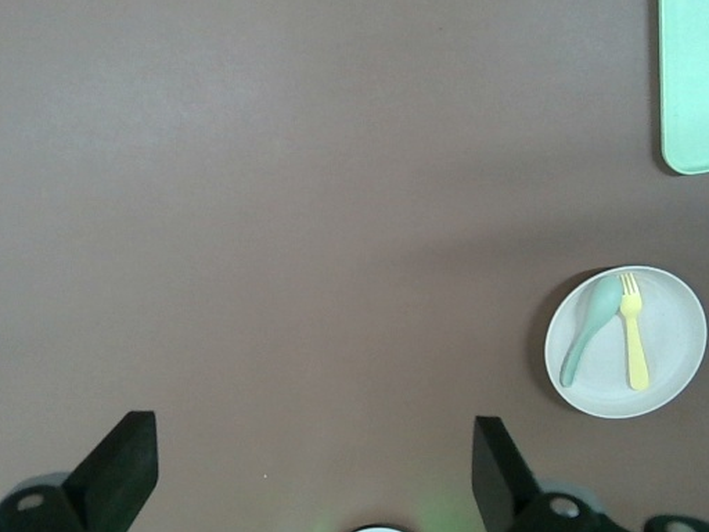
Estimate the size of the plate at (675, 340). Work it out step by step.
Physical span ~ 20.0 cm
Edges: (544, 342), (706, 342)
Span in the image = 706 - 544 = 162 px
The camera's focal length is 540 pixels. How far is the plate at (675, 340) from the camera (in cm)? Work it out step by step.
Depth = focal length * physical span / span in the image = 540 * 20.0 / 162 = 66.7 cm
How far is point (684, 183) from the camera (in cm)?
63.5
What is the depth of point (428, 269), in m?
0.65
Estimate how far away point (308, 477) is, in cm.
71.1
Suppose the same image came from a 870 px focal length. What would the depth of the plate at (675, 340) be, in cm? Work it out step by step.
Depth = focal length * physical span / span in the image = 870 * 20.0 / 162 = 107.4 cm
